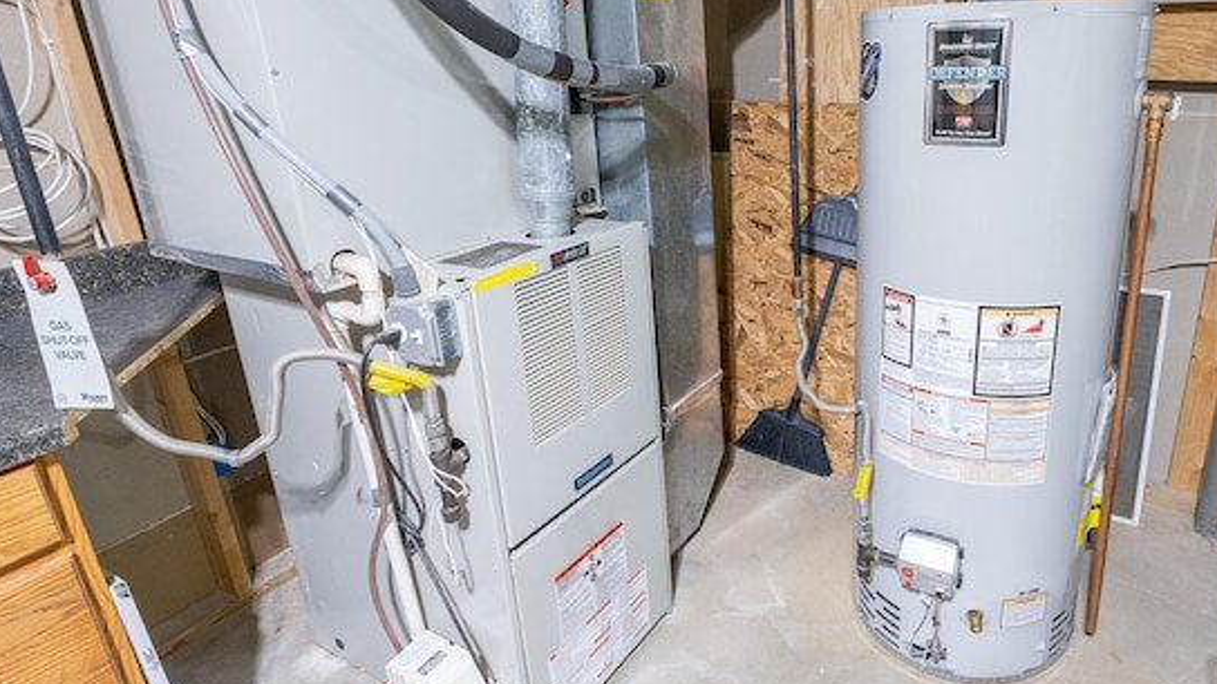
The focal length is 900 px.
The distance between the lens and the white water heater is 1.77 m.
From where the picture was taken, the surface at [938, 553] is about 1.94 m away.
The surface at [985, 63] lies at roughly 1.64 m from the camera.
